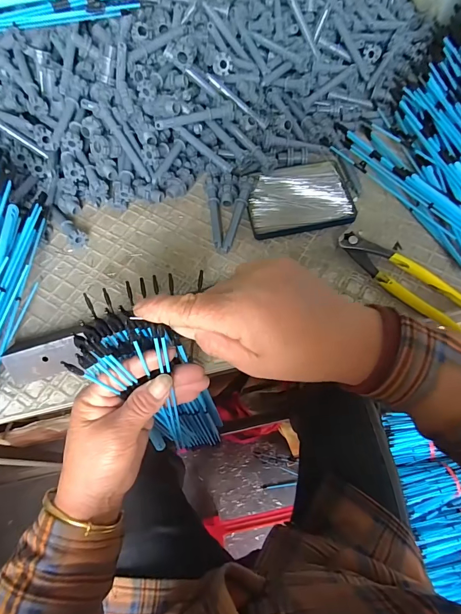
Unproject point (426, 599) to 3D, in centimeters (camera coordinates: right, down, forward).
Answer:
(12.9, 19.2, 20.9)

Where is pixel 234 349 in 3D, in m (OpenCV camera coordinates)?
(0.003, 0.027, 0.210)

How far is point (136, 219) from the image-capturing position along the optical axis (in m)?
0.459

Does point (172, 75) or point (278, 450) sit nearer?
point (172, 75)

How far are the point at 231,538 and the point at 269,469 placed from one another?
20.8 centimetres

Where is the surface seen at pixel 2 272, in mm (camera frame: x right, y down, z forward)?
(-234, -32, 381)

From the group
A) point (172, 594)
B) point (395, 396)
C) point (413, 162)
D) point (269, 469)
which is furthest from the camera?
point (269, 469)

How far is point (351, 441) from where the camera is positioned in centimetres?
47.2

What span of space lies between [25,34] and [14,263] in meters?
0.286

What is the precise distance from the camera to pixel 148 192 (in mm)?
453

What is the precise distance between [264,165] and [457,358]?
1.060ft

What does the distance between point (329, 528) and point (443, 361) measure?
32.9cm

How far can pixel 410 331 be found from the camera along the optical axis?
0.207 meters

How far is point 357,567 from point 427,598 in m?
0.190

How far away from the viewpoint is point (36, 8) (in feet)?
1.540

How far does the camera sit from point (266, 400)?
0.967 meters

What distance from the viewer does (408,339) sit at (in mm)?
204

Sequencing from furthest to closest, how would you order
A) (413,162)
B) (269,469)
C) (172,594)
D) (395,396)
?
(269,469), (413,162), (172,594), (395,396)

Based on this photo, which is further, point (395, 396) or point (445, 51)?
point (445, 51)

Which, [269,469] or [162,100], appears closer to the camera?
[162,100]

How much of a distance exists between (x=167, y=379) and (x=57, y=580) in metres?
0.162

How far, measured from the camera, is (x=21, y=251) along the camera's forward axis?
0.403 meters

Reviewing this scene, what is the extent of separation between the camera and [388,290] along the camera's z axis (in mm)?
388
